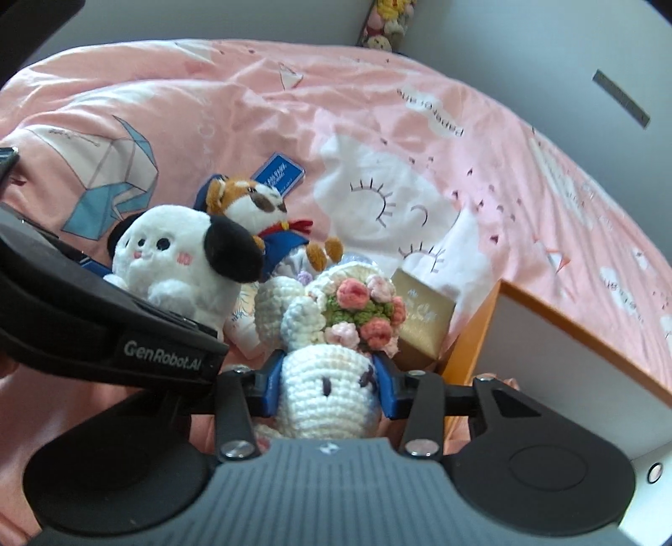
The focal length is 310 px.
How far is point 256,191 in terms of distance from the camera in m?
0.236

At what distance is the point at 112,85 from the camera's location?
22.4 centimetres

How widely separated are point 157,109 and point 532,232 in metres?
0.481

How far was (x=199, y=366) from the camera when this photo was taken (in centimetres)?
8.5

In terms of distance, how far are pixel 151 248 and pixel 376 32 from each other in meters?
2.154

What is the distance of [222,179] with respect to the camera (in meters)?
0.232

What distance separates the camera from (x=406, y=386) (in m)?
0.099

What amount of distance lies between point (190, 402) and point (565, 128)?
2119 millimetres

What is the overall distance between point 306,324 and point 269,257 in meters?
0.106

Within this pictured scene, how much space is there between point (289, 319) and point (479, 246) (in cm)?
24.3

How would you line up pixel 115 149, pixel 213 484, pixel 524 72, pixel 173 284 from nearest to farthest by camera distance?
1. pixel 213 484
2. pixel 173 284
3. pixel 115 149
4. pixel 524 72

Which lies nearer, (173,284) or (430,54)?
(173,284)

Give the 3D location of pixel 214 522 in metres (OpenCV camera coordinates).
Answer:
(-0.017, 0.036, 0.035)

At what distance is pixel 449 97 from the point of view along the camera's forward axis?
58.8cm

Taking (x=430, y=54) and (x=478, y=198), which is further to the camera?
(x=430, y=54)

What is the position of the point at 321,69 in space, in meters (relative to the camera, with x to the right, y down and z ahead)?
(-0.016, -0.442, 0.544)

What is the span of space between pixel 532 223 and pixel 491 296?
318 millimetres

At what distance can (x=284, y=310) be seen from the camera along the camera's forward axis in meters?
0.144

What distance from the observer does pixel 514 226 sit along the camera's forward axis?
34.5 cm

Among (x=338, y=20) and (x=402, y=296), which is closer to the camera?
(x=402, y=296)

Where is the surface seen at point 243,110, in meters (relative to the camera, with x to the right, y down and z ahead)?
(-0.094, -0.189, 0.301)

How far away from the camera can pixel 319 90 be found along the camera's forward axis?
16.87 inches

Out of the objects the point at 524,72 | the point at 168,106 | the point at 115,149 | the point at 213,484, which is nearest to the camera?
the point at 213,484
